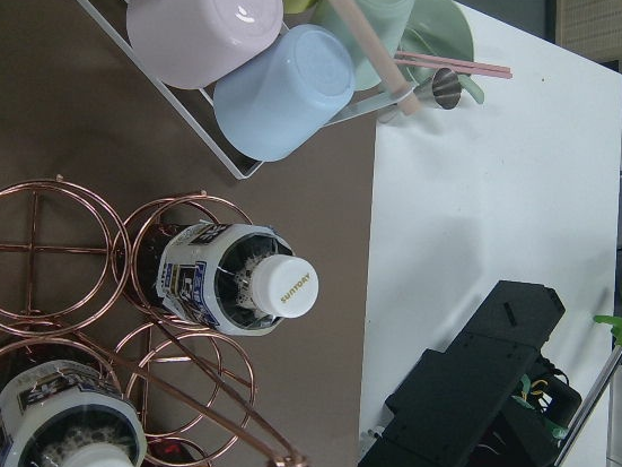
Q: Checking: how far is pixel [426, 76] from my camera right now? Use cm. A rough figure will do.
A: approximately 66 cm
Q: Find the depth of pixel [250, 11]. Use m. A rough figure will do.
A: approximately 0.30 m
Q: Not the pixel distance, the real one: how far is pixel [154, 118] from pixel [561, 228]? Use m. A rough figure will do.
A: approximately 0.73 m
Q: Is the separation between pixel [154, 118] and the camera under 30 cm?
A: nope
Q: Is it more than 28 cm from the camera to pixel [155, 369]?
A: yep
